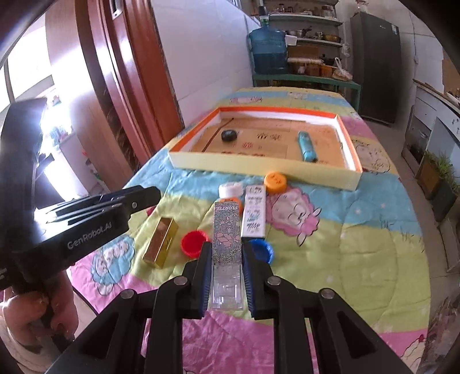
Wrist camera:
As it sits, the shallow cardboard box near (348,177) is 3.3 cm tall.
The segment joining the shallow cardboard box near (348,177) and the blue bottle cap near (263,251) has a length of 14.9 cm.
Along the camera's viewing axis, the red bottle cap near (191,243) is 18.5 cm out.
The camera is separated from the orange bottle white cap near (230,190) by 21.6 cm.
